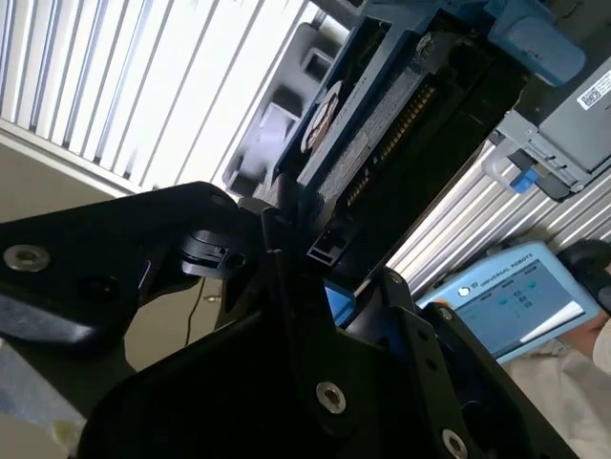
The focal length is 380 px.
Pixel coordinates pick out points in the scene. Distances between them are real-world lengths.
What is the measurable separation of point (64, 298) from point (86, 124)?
1.603ft

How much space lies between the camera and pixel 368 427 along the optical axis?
0.068 metres

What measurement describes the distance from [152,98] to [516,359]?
1.083 m

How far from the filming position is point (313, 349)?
0.072m

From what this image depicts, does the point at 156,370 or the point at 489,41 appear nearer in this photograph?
the point at 156,370

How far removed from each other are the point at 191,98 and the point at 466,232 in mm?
412

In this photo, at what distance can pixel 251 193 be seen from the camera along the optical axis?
1.655 feet

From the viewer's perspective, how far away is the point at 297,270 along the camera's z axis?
9.4 cm

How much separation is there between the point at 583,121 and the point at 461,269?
33.0 centimetres

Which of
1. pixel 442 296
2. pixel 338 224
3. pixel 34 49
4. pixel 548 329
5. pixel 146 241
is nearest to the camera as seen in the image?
pixel 146 241

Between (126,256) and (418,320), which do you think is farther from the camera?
(418,320)

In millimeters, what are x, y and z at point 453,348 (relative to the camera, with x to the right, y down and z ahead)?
(42, 33, 105)

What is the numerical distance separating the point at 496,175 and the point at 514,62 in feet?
0.924

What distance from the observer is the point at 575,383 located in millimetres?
871

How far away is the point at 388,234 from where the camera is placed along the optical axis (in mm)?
108

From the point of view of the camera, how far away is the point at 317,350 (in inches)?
2.87

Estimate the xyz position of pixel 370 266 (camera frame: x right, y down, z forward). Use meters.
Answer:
(0.020, 0.011, 0.112)

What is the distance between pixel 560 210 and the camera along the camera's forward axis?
0.518m

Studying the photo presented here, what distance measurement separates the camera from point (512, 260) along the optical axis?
52.1 centimetres

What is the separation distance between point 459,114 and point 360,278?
5.3cm

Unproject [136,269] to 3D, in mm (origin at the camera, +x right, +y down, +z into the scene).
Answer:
(-34, 8, 76)

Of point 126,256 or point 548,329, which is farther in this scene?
point 548,329

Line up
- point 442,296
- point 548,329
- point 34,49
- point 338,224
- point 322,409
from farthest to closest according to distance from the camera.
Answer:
point 548,329 → point 442,296 → point 34,49 → point 338,224 → point 322,409
